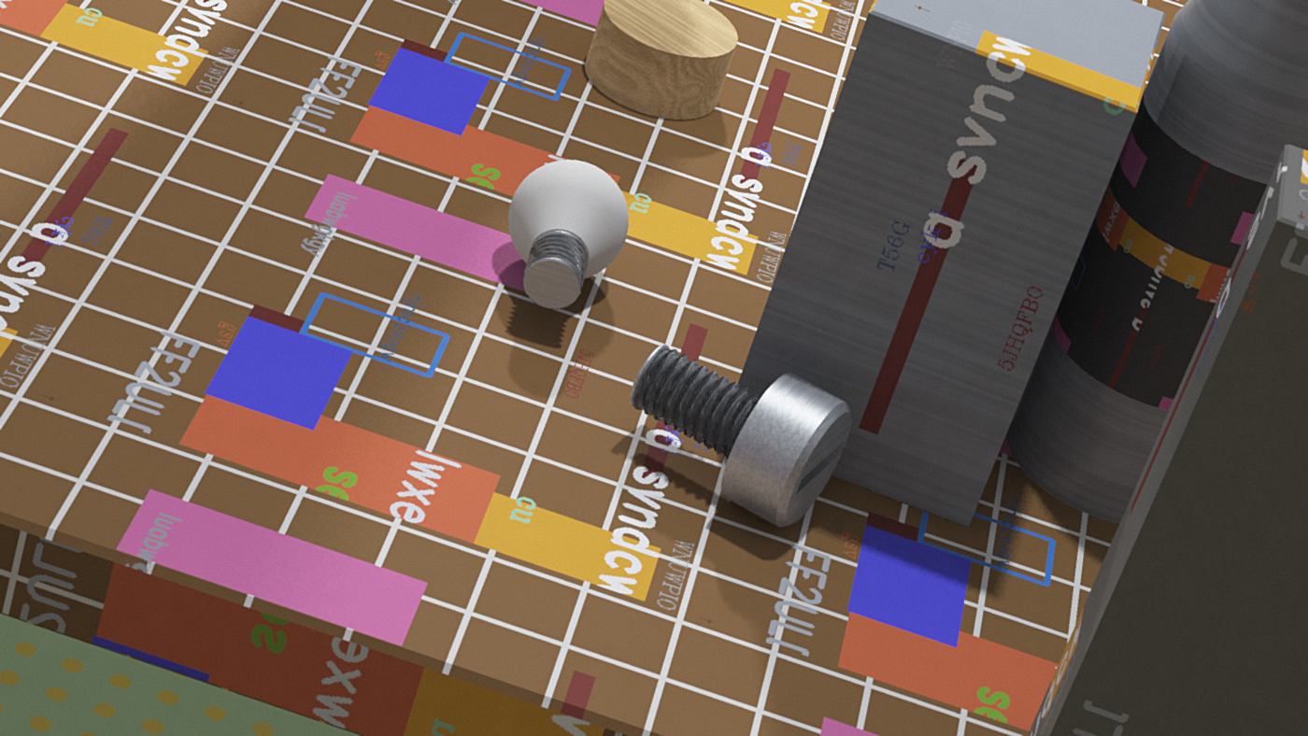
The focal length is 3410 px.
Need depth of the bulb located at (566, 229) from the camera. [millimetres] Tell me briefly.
It's roughly 966 mm from the lens.
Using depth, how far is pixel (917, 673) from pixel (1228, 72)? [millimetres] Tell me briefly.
Close to 178 mm.
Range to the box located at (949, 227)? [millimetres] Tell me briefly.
The depth is 901 mm.
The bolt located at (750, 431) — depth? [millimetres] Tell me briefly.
The bolt located at (750, 431) sits about 899 mm away.
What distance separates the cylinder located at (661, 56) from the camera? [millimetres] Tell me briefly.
It's 1082 mm away.
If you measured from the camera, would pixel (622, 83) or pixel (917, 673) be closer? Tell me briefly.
pixel (917, 673)
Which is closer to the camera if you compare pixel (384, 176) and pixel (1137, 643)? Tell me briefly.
pixel (1137, 643)
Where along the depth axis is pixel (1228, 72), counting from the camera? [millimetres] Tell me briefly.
It's 899 mm away.
